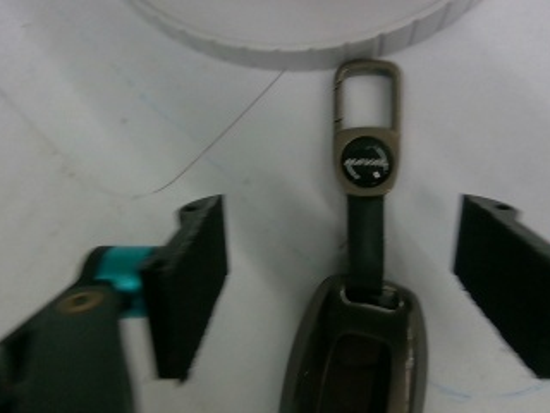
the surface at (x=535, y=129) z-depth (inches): 4.3
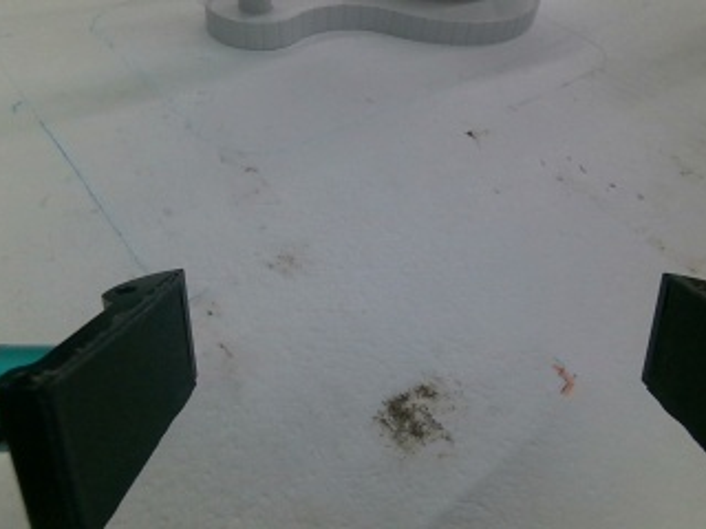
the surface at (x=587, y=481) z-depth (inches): 5.4
